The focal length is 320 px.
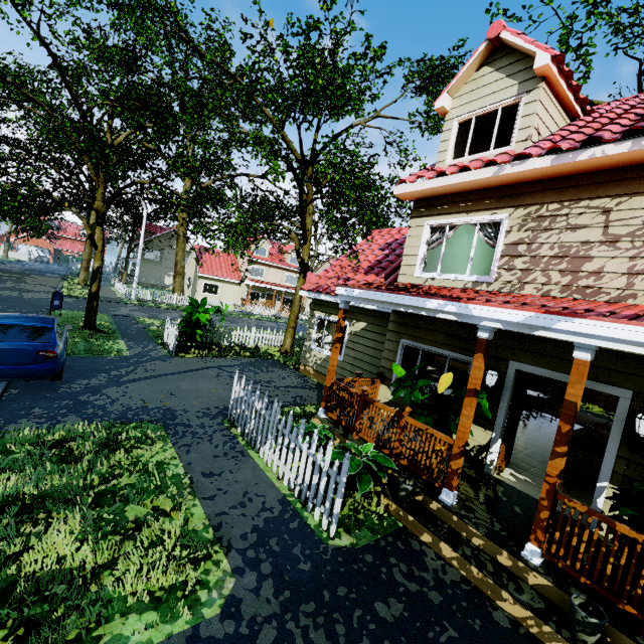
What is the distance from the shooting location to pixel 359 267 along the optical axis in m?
12.1

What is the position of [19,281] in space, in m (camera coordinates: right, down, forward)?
(-25.56, -3.44, 27.22)

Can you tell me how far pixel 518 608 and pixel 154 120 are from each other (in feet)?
53.4

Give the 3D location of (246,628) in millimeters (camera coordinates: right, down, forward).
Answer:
(-725, 2925, 3074)

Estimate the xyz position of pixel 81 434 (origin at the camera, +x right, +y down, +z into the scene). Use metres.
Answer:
(-4.38, 2.04, 5.85)

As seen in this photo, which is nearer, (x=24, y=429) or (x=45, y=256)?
(x=24, y=429)

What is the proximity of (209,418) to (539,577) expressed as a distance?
642 centimetres

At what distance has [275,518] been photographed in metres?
4.61

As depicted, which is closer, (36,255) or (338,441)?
(338,441)

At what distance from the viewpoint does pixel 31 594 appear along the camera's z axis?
10.1 ft

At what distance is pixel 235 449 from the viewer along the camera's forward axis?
6.32 metres

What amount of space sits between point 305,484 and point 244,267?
36896mm

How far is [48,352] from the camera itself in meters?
7.37

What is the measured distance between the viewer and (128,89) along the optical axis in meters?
12.0

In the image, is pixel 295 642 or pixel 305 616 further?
pixel 305 616

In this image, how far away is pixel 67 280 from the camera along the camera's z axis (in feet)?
116

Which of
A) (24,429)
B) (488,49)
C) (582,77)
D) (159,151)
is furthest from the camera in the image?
(159,151)

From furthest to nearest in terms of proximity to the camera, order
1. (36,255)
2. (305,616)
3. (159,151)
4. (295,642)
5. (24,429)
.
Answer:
(36,255) > (159,151) > (24,429) > (305,616) > (295,642)

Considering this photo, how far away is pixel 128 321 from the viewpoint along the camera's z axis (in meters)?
18.1

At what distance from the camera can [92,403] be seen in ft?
23.7

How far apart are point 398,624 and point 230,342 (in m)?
14.5

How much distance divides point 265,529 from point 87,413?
15.9ft

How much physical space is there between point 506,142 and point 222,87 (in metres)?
29.5
